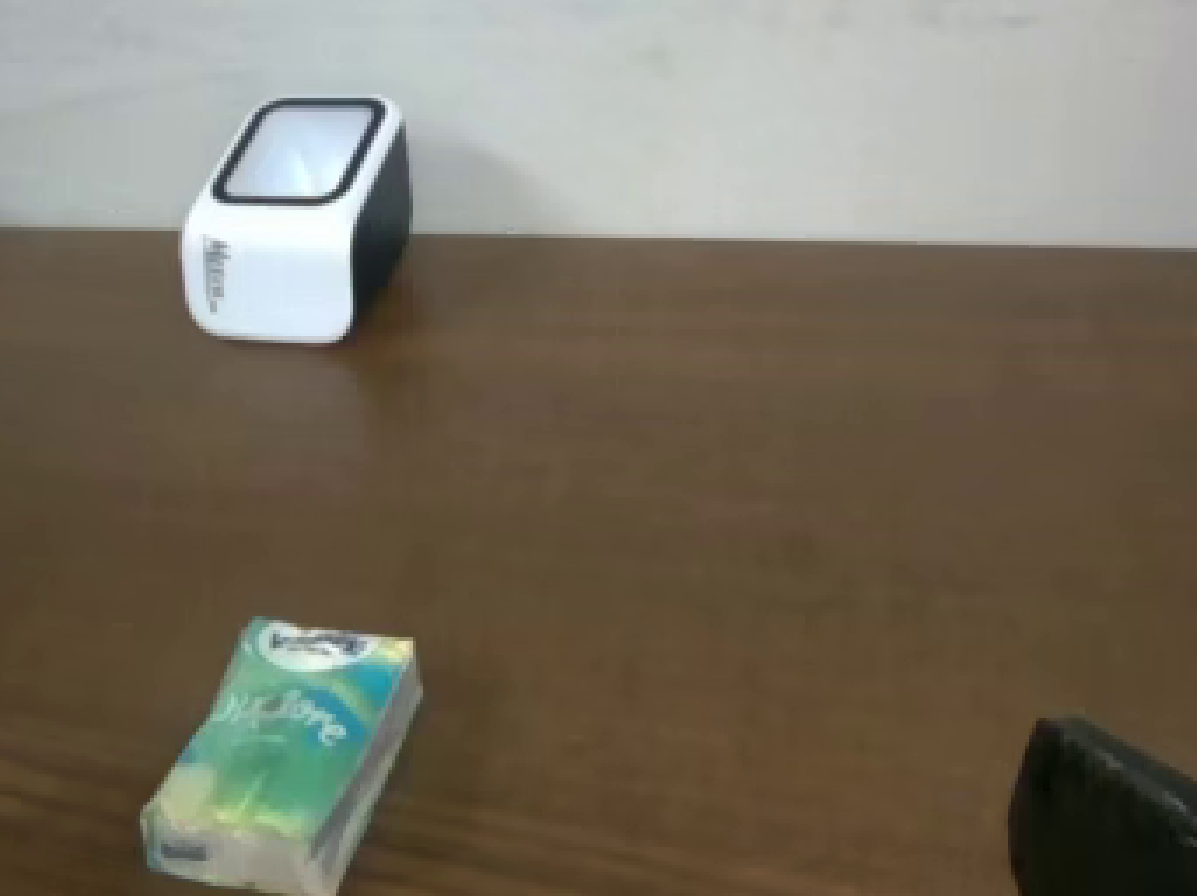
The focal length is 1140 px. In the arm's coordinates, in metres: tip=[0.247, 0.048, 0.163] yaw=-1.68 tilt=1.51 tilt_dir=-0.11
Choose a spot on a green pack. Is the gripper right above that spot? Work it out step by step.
Green pack: pixel (253, 817)
Going straight down, the gripper lands: below the image
Offset right in the image ≈ -0.064 m
Offset up in the image ≈ 0.123 m
Image right, in the arm's axes = (cos(yaw), sin(yaw)) = (cos(-1.68), sin(-1.68)) = (-0.109, -0.994)
Image up, in the arm's axes = (-sin(yaw), cos(yaw)) = (0.994, -0.109)
Move = offset right × image right + offset up × image up = -0.064 × (-0.109, -0.994) + 0.123 × (0.994, -0.109) = (0.129, 0.050) m
Target = tip + move = (0.247, 0.048) + (0.129, 0.050) = (0.376, 0.098) m
Distance to move = √(0.129² + 0.050²) = 0.138 m
Lined up (within 0.02 m)? 0.138 ≥ 0.02, so no
